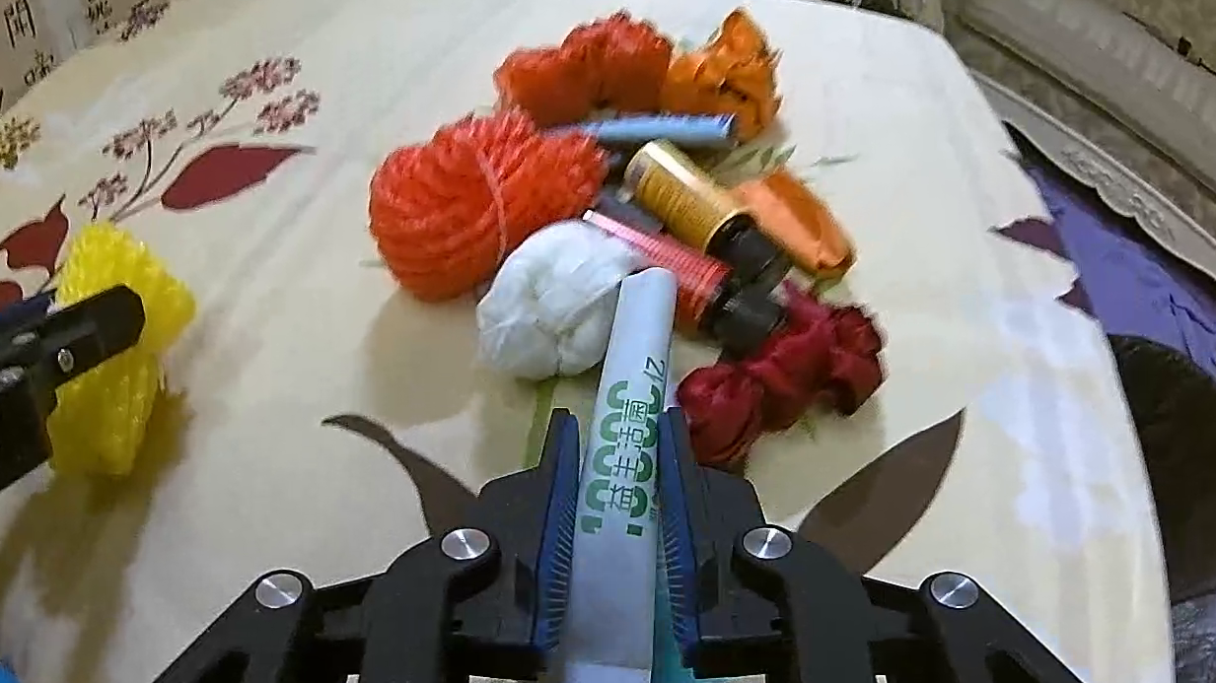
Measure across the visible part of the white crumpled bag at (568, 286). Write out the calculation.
Real span ~ 4.8 cm
Endpoints: (511, 377), (604, 230)
Apparent span = sqrt((604 - 511)**2 + (377 - 230)**2) = 174 px
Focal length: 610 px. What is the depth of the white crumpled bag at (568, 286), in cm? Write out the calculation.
Distance = focal length * real span / apparent span = 610 * 4.8 / 174 = 16.8 cm
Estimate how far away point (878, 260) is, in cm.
21.7
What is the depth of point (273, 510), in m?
0.142
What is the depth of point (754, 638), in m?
0.065
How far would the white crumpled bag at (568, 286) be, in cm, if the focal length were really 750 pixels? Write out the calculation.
Distance = focal length * real span / apparent span = 750 * 4.8 / 174 = 20.7 cm
